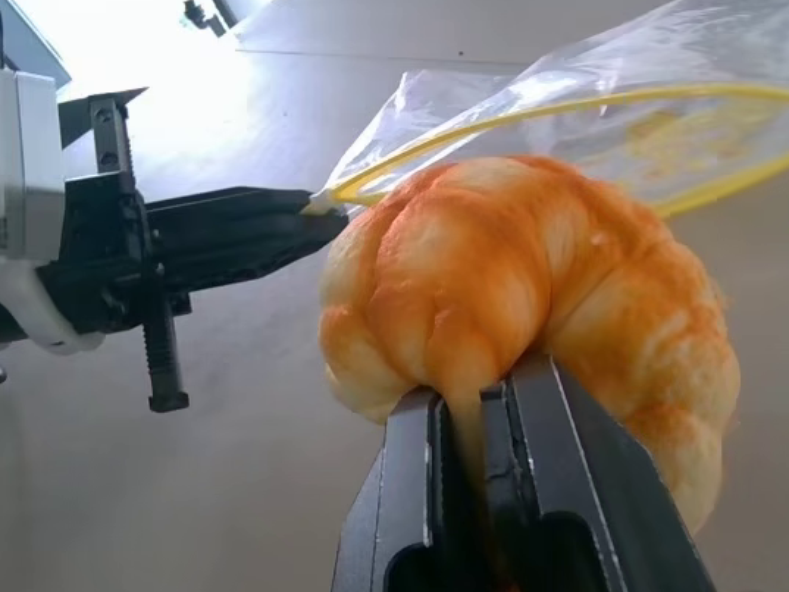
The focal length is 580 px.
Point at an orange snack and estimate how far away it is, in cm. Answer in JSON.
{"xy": [531, 303], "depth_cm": 9.0}
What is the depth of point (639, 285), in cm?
9.5
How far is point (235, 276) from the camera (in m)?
0.212
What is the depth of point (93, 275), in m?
0.178
